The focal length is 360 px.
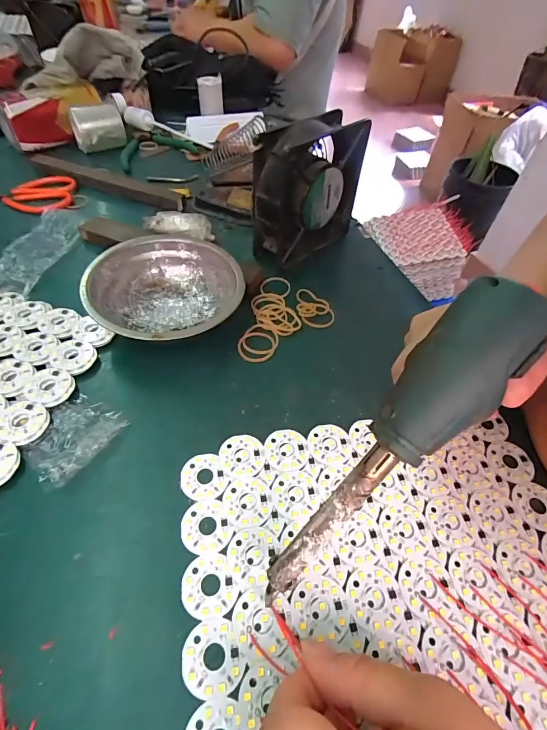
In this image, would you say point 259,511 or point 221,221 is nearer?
point 259,511

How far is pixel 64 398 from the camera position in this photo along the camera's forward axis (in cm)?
26.0

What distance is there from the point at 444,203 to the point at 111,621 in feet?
5.911

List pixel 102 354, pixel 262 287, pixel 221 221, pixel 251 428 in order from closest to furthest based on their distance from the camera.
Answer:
pixel 251 428 < pixel 102 354 < pixel 262 287 < pixel 221 221

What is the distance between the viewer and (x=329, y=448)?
0.251 m

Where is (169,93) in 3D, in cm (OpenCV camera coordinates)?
(-19.3, -50.4, 66.6)

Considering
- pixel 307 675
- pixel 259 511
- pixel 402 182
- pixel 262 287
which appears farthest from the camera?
pixel 402 182

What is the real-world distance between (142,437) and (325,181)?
27.8 centimetres

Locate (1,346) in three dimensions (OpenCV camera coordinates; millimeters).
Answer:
(-214, -14, 283)

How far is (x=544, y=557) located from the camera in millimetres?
214

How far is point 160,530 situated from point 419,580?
0.151 m

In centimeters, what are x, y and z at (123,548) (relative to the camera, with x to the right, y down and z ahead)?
(-8.6, 10.5, 20.5)

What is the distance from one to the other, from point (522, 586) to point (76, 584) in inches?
9.70

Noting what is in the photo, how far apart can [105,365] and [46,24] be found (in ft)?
2.708

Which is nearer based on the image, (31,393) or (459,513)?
(459,513)

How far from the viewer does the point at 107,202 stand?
1.549 ft

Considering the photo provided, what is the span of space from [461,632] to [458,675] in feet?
0.061

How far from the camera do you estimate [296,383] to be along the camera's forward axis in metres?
0.288

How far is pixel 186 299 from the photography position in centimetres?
33.8

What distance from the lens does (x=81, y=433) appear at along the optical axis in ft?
0.805

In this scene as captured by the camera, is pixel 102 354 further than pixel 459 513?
Yes

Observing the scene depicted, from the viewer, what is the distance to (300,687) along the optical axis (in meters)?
0.149

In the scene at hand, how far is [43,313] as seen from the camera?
30.9 centimetres
